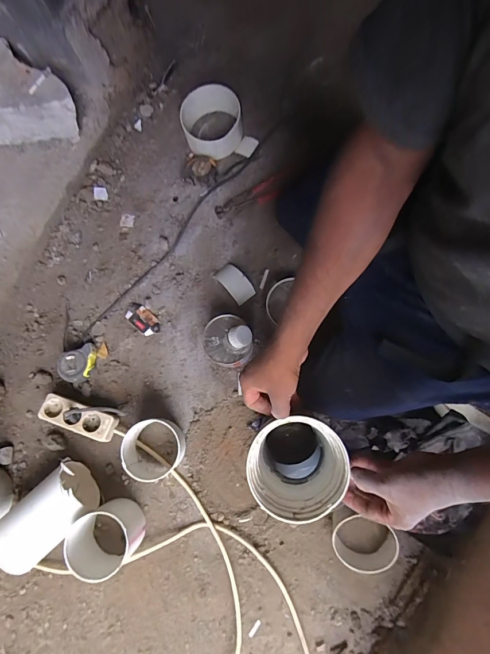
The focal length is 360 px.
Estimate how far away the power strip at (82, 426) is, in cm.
79.2
